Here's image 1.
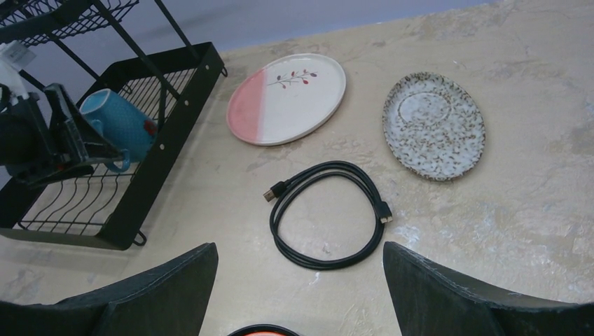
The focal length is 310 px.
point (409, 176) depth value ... 0.359 m.
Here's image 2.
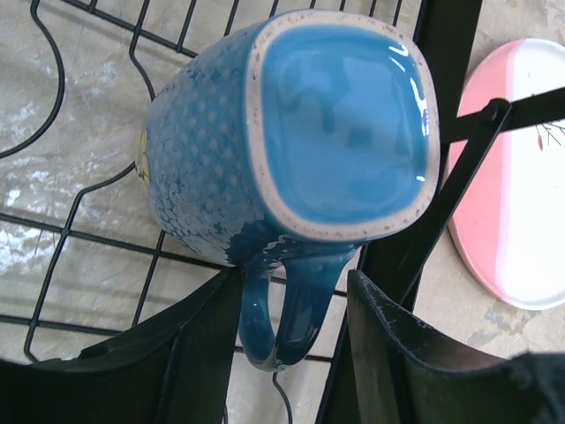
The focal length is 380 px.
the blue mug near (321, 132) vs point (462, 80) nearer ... The blue mug near (321, 132).
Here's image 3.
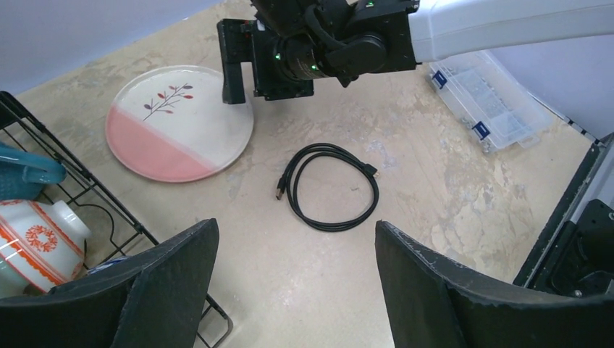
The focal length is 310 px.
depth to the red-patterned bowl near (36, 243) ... 0.281 m.
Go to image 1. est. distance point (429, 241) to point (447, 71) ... 0.263 m.
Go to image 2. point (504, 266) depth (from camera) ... 0.273 m.
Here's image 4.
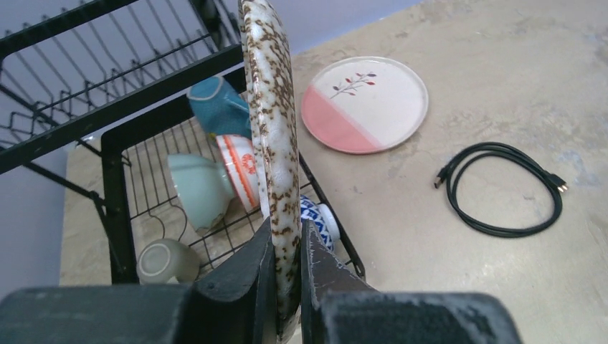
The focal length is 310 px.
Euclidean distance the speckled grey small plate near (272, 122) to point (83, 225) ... 0.561 m.
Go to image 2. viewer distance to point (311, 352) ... 0.224 m.
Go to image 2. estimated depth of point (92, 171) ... 0.183 m.
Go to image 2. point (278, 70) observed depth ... 0.082 m.
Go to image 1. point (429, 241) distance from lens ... 0.309 m.
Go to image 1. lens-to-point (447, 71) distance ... 0.436 m.
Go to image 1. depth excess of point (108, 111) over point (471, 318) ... 0.379 m.
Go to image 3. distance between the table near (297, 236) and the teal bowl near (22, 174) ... 0.324 m.
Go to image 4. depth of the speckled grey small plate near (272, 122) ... 0.108 m.
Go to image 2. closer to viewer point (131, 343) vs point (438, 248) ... Point (131, 343).
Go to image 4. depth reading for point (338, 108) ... 0.529 m.
